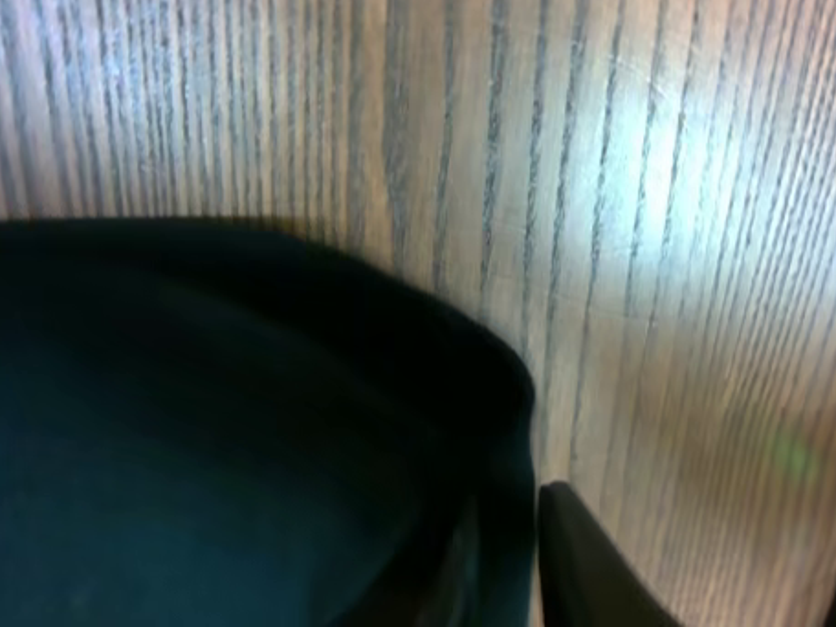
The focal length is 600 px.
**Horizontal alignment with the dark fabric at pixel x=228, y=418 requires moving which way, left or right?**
left

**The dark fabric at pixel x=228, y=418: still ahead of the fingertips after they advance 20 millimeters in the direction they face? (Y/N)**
Y

